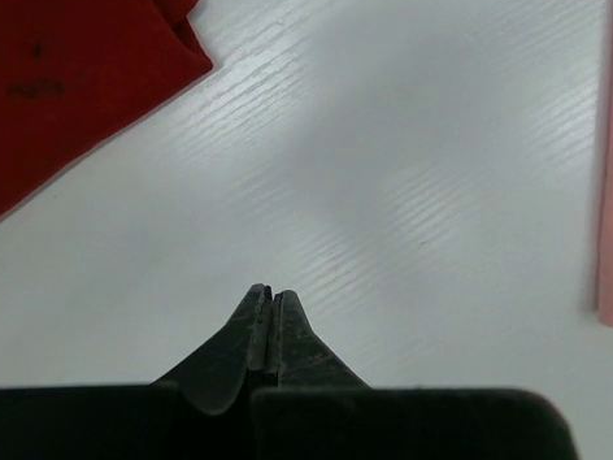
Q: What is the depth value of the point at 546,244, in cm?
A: Approx. 21.6 centimetres.
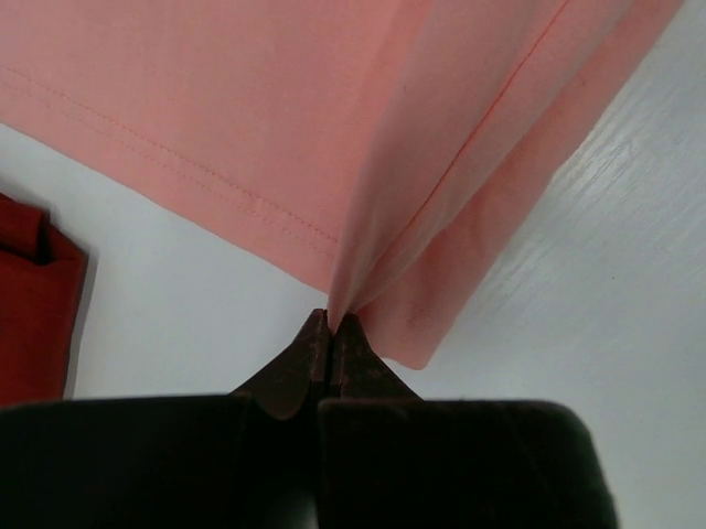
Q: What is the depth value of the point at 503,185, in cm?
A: Approx. 13.1 centimetres.
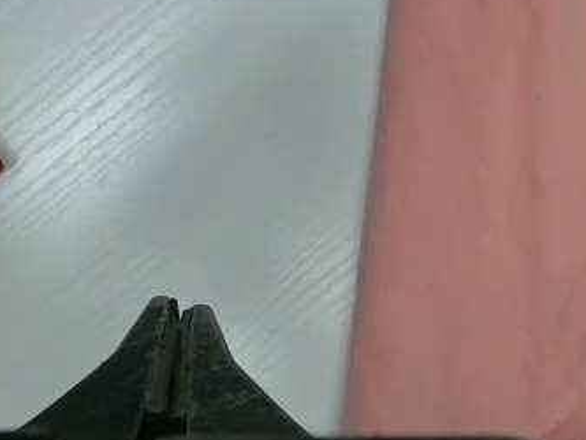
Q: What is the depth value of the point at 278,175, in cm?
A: Approx. 24.4 centimetres.
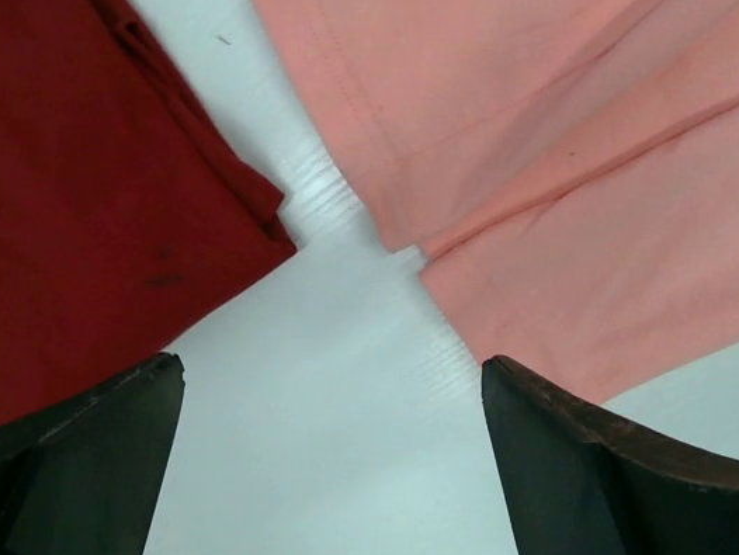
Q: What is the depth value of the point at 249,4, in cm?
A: Approx. 23.8 centimetres.
